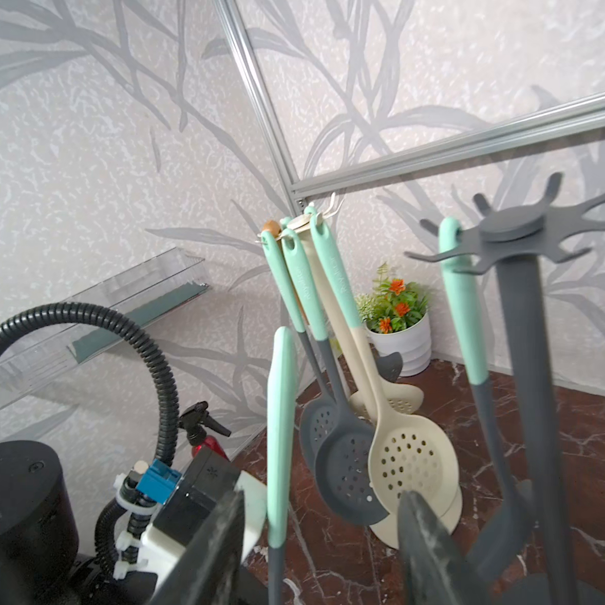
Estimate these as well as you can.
* **the mint-green handle at (280, 496) left-right relation to gripper:** Left
* **TCP to the mint-green handle at (280, 496) along tool axis:** 51 mm
